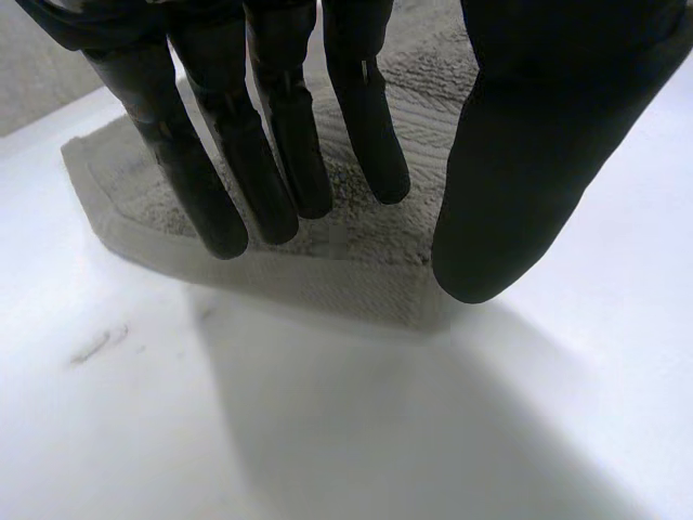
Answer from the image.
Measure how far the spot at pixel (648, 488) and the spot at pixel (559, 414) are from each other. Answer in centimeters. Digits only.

2.3

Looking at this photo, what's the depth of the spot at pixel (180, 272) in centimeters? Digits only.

19.1

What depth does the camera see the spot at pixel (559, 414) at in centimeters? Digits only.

11.2

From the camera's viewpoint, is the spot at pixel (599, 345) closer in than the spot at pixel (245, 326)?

yes

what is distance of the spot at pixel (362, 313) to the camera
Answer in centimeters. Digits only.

14.5

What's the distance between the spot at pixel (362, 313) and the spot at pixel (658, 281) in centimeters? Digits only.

9.4

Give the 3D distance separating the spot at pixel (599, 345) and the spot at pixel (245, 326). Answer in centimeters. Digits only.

11.6

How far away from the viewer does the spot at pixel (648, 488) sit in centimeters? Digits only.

9.9

